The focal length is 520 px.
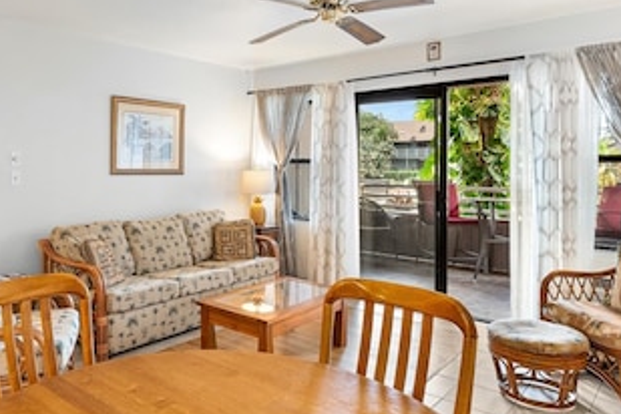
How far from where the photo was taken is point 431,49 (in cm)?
472

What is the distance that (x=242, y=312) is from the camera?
3141 mm

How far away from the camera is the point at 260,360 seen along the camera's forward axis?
5.13 feet

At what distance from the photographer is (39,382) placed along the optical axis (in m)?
1.33

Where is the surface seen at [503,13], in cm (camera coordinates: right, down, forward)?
(135, -143, 400)

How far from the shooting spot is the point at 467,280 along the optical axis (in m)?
5.55

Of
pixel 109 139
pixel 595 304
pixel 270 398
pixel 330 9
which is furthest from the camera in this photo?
pixel 109 139

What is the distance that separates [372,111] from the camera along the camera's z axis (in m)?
5.29

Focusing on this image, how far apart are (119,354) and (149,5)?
2.42 m

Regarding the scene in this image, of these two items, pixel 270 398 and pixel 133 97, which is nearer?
pixel 270 398

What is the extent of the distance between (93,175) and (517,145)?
3.45 m

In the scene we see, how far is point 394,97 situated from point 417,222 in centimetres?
119

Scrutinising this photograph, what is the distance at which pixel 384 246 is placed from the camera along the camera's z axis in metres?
5.45

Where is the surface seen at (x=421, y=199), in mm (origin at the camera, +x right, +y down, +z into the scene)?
(960, -88, 5084)

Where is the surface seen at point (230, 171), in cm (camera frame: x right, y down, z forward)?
(-94, -41, 571)

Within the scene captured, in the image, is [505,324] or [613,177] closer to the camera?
[505,324]

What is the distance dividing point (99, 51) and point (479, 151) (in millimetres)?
3558

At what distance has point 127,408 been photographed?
3.97 ft

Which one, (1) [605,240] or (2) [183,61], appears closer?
(1) [605,240]

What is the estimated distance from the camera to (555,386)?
11.2 ft

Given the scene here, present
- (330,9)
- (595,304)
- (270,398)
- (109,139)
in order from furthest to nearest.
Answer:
(109,139)
(595,304)
(330,9)
(270,398)

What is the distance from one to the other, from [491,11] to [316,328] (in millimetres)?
2719

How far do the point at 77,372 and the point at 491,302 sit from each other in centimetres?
433
